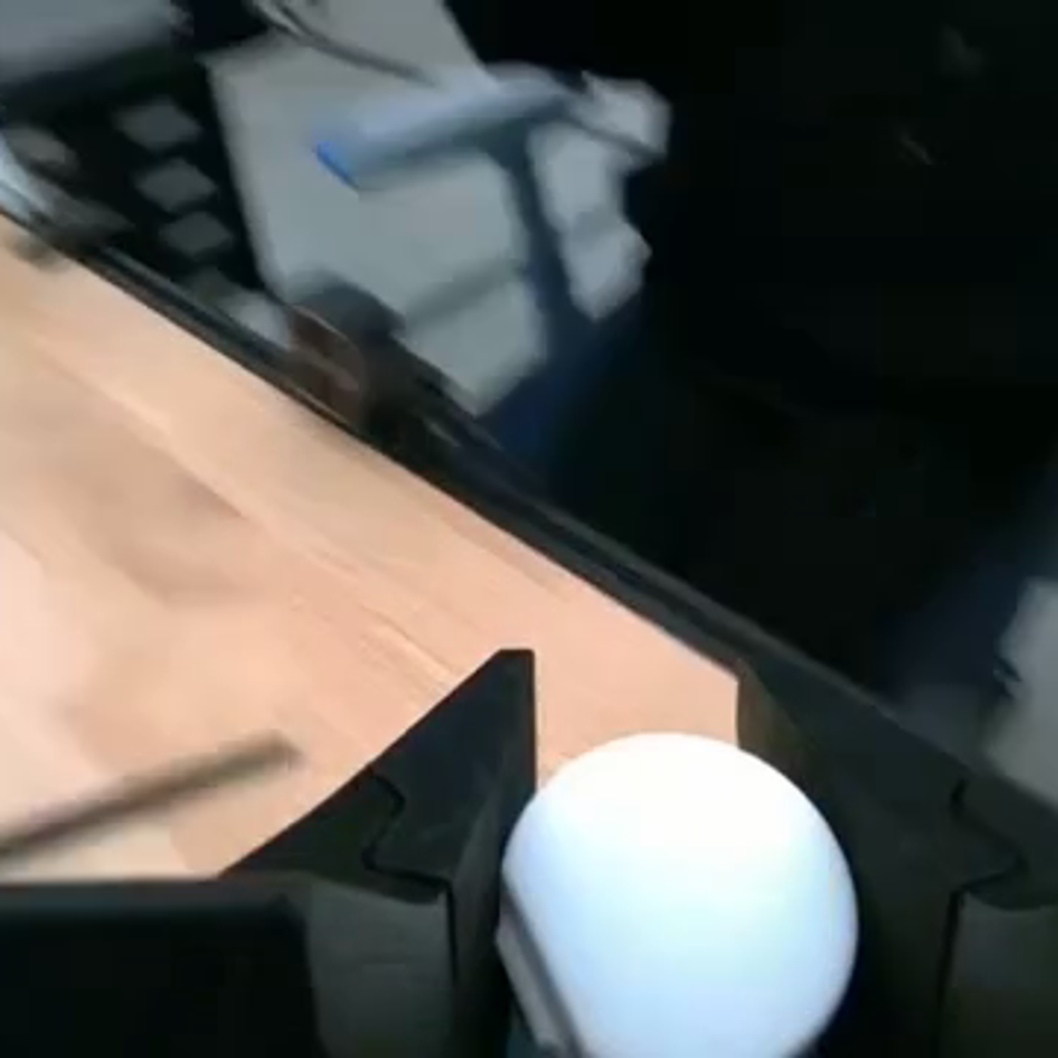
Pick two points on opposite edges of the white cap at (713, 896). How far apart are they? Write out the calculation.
True size ~ 2.7 cm
Opposite edges: (506, 896), (853, 896)
Size in pixels = 853 - 506 = 347 px
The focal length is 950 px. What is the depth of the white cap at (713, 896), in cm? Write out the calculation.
Depth = focal length * true size / size in pixels = 950 * 2.7 / 347 = 7.4 cm
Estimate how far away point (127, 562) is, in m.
0.35
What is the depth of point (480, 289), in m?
1.89
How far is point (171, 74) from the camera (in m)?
0.70
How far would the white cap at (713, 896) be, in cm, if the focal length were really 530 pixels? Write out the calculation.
Depth = focal length * true size / size in pixels = 530 * 2.7 / 347 = 4.1 cm
